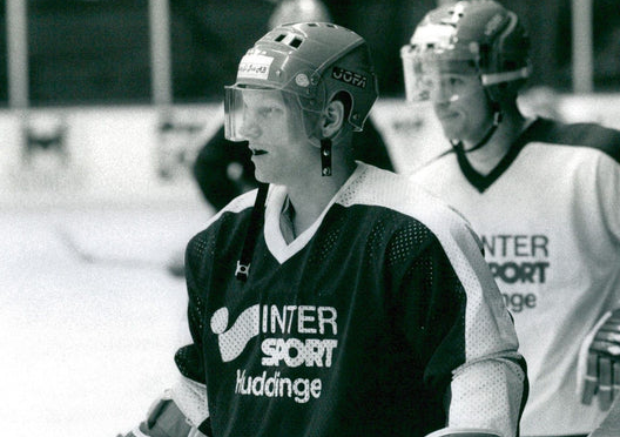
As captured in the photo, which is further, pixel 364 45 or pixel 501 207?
pixel 501 207

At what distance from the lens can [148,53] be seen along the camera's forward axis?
29943 mm

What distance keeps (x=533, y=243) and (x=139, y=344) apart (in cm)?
746

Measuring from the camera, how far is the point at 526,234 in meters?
6.09

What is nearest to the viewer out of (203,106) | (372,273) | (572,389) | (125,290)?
(372,273)

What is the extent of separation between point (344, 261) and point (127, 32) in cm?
2662

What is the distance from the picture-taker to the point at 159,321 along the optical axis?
590 inches

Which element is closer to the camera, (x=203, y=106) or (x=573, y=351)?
(x=573, y=351)

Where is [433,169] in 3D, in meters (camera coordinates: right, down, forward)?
(0.26, -0.10, 6.32)

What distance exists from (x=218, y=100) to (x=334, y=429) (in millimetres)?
25413

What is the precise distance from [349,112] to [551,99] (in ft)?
62.0

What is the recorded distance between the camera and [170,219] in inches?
1050

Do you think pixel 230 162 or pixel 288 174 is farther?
pixel 230 162

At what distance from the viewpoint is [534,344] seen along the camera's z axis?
6075 millimetres

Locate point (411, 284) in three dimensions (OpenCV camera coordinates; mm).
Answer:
(122, 80, 3599)

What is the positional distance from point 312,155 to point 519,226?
2.26 meters

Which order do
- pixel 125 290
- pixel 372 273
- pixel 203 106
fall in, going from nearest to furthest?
pixel 372 273, pixel 125 290, pixel 203 106

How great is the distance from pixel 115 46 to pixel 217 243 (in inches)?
1034

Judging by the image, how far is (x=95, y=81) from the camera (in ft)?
97.6

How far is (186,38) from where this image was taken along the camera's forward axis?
30.0m

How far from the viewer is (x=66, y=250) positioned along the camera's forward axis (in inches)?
895

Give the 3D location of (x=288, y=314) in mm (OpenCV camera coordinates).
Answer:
(-27, 121, 3778)

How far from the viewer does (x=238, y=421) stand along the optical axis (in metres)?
3.88
